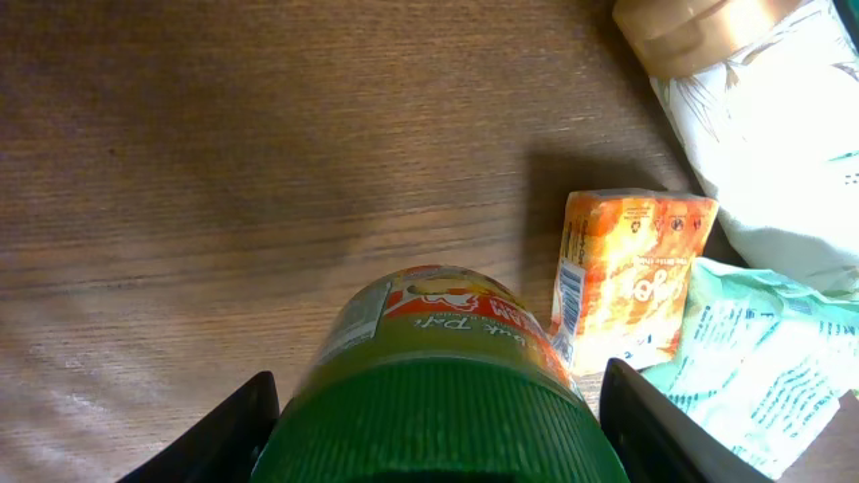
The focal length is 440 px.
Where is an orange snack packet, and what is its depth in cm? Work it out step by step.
Location: (636, 230)
Edge pixels: (557, 273), (686, 292)
Span in pixels = sqrt((686 - 557)**2 + (292 - 273)**2) = 130 px
Physical span ~ 4.9 cm
Distance = focal length * physical span / span in pixels = 440 * 4.9 / 130 = 16.6 cm
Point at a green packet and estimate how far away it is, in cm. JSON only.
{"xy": [759, 374], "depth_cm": 17.3}
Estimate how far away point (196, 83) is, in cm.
15.6
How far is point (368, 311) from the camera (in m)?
0.092
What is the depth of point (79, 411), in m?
0.187
